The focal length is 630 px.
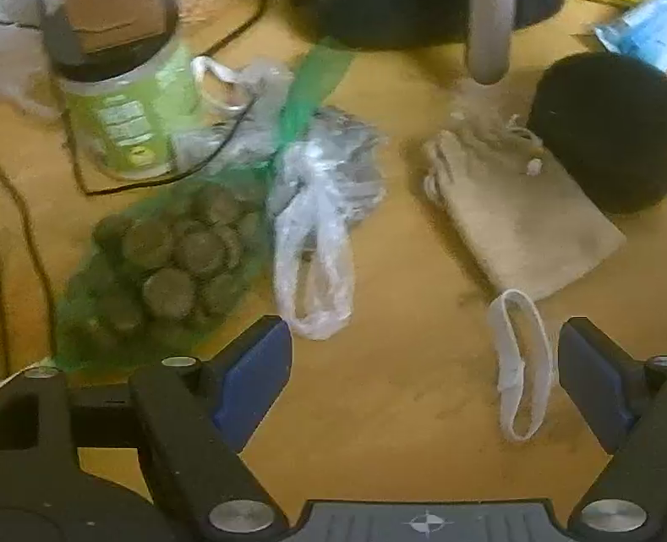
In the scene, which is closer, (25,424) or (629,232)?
(25,424)

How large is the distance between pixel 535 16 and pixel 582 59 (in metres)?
0.086

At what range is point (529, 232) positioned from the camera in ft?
1.231

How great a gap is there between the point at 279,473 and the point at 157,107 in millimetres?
234

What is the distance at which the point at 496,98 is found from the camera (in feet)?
1.488

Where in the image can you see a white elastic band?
(521,366)

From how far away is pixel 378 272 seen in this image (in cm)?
38.6

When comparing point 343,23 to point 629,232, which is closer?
point 629,232

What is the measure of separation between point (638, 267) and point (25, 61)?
0.510 meters

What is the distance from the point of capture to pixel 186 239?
0.353m

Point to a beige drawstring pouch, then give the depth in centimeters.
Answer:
(523, 214), 37.9 centimeters

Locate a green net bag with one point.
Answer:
(161, 275)

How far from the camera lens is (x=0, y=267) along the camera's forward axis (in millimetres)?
405

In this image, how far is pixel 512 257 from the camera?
14.55 inches

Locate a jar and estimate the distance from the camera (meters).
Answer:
[128, 95], 0.366 meters

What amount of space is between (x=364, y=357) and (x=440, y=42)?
0.269 meters

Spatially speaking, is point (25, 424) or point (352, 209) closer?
point (25, 424)

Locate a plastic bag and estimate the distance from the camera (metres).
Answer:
(323, 205), 0.385 metres

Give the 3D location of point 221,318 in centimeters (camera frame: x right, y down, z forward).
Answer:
(-6.5, 2.8, 36.3)

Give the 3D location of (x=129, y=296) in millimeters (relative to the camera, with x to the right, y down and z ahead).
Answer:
(-116, 17, 345)

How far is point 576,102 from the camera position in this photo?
15.40 inches

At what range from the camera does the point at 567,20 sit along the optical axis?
0.497 m
